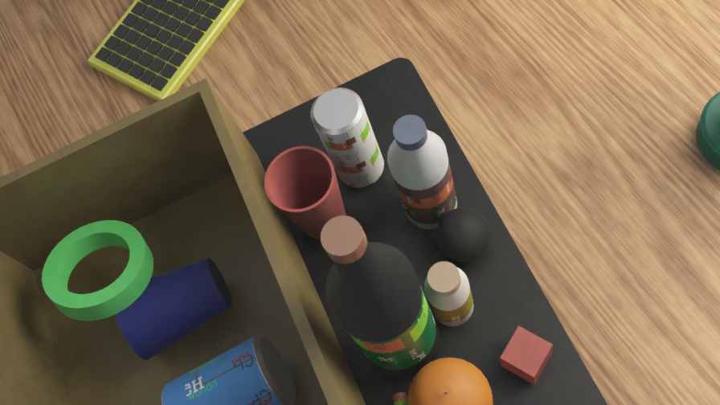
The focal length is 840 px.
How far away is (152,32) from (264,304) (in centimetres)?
39.4

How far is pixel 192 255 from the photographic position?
0.934 m

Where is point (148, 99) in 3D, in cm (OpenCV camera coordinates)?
(-26.1, -12.8, 103.5)

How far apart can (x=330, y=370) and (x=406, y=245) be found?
233mm

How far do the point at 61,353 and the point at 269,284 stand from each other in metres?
0.242

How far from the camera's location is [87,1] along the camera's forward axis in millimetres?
1118

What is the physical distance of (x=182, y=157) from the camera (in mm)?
896

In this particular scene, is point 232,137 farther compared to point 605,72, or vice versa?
point 605,72

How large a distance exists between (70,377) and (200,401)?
0.213 meters

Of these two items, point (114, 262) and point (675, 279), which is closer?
point (675, 279)

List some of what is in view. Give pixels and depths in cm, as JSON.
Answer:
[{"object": "bottle", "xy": [378, 300], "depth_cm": 64.8}, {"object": "can", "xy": [348, 137], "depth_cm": 82.1}, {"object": "cup", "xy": [173, 307], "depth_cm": 83.7}]

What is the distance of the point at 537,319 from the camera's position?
836 mm

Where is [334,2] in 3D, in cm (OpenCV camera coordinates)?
(-3.1, -24.9, 104.0)

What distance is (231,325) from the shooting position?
2.928ft

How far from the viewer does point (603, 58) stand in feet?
3.081

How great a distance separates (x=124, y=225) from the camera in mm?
873

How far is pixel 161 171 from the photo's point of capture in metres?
0.902

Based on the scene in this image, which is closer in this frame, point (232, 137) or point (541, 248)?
point (232, 137)
